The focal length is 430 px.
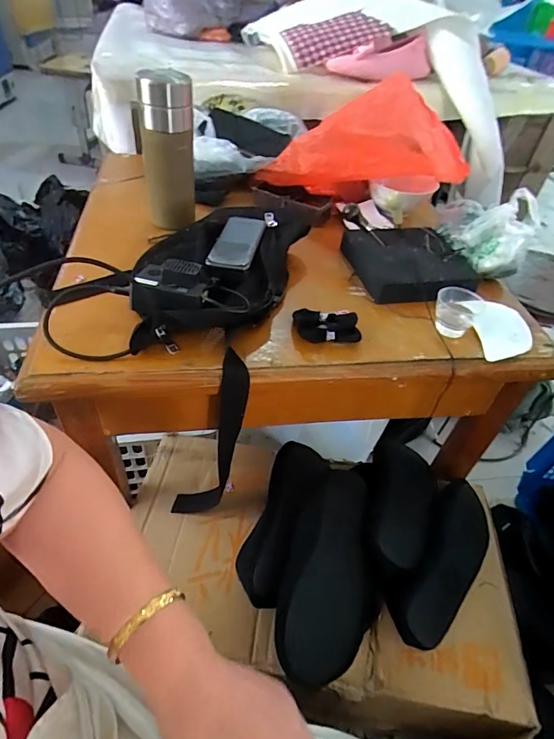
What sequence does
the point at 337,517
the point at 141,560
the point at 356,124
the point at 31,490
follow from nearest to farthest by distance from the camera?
the point at 31,490, the point at 141,560, the point at 337,517, the point at 356,124

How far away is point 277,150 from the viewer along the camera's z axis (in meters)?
0.729

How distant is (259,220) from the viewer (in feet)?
1.893

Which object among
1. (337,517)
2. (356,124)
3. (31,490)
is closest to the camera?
(31,490)

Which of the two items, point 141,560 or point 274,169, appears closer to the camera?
point 141,560

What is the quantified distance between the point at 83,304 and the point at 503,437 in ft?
3.606

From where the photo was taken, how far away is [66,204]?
1481 millimetres

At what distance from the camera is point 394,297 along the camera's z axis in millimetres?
555

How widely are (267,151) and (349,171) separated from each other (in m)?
0.150

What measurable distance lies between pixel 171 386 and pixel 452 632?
48.1 centimetres

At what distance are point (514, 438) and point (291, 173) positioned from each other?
0.939 m

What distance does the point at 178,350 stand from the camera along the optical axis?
461 mm

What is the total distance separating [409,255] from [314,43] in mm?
575

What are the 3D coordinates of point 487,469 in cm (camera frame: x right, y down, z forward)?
(53.7, 25.4, 108.5)

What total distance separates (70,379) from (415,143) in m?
0.595

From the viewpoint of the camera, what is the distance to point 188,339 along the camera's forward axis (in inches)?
18.51

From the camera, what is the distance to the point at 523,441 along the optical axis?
3.878 feet

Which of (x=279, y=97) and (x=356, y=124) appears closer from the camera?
(x=356, y=124)

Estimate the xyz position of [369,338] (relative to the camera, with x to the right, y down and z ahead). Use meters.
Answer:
(0.110, -0.037, 0.504)

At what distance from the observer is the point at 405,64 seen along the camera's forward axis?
870 millimetres

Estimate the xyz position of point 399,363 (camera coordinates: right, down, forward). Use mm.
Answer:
(141, -7, 488)

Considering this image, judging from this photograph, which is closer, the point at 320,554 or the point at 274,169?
the point at 320,554

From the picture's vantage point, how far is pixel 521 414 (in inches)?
45.62
